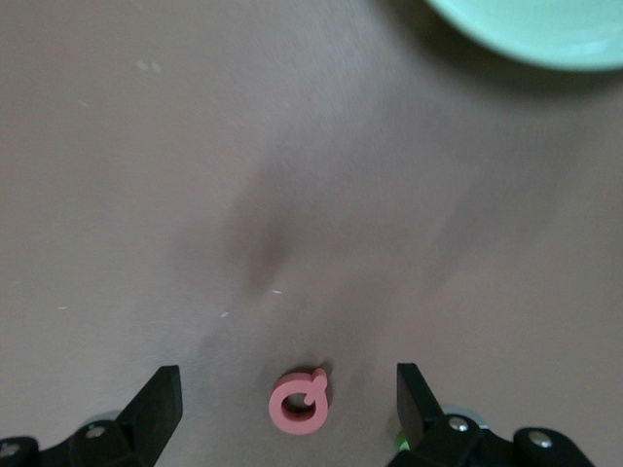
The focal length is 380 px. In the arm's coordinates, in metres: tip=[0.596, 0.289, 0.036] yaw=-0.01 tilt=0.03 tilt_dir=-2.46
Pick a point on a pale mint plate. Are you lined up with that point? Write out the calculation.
Pale mint plate: pixel (563, 34)
Spot straight below the gripper: (295, 332)
Gap right in the picture ≈ 0.129 m
Gap up in the picture ≈ 0.150 m
Picture right, in the arm's axes = (cos(yaw), sin(yaw)) = (cos(-0.01), sin(-0.01)) = (1.000, -0.010)
Picture up, in the arm's axes = (-sin(yaw), cos(yaw)) = (0.010, 1.000)
Move = gap right · picture right + gap up · picture up = 0.129 · (1.000, -0.010) + 0.150 · (0.010, 1.000) = (0.131, 0.149) m
Goal = tip + move = (0.596, 0.289) + (0.131, 0.149) = (0.727, 0.438) m
Length of the move = √(0.131² + 0.149²) = 0.198 m
Lined up (within 0.02 m)? 0.198 ≥ 0.02, so no
